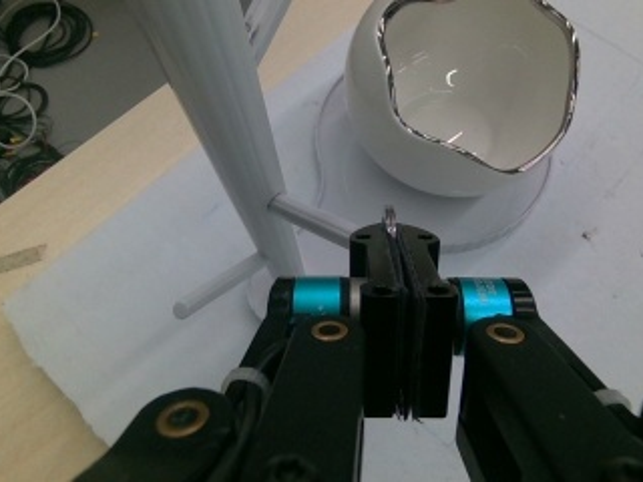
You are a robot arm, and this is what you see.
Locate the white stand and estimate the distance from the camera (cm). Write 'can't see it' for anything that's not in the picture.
(213,111), 10.1 cm
